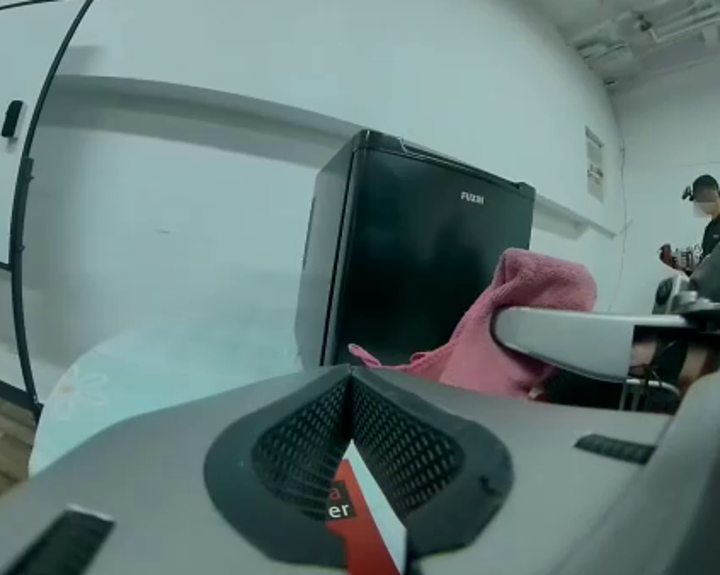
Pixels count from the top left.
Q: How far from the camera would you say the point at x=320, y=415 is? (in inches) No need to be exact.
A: About 4 in.
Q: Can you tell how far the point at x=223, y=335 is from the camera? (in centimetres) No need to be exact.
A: I'd estimate 65 cm.
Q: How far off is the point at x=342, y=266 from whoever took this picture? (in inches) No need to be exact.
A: It's roughly 15 in from the lens.
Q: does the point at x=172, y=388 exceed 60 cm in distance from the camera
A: No.
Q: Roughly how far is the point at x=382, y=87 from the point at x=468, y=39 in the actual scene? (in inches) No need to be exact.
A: 27 in or so.
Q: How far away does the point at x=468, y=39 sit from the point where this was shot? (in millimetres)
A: The camera is 888 mm from the point at x=468, y=39.
